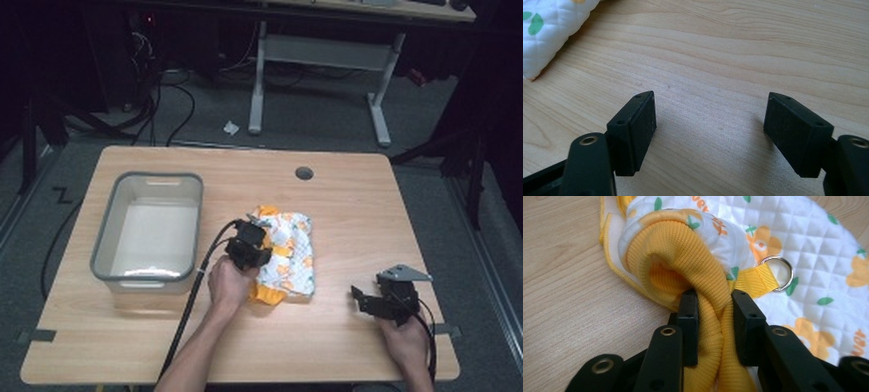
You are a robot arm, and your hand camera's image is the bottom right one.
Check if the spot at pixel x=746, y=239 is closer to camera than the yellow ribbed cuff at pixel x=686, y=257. no
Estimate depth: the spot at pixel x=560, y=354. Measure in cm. approximately 10.1 cm
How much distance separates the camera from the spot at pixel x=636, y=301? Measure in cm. approximately 11.7 cm
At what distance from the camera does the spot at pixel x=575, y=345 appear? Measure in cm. approximately 10.3 cm
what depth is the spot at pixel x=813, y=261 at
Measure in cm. approximately 11.3 cm
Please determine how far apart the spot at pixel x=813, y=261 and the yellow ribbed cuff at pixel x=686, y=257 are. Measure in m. approximately 0.087 m
